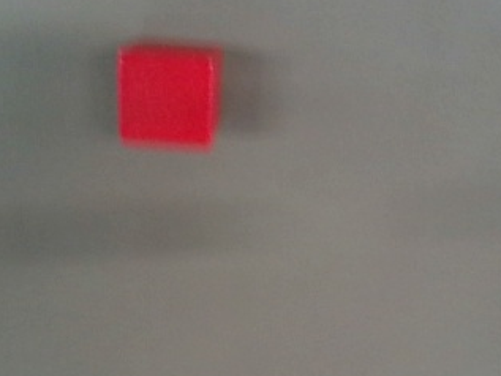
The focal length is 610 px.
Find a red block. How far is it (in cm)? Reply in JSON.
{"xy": [169, 95], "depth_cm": 31.7}
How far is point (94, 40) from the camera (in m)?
0.350
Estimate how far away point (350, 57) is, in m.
0.354
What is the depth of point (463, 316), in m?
0.426
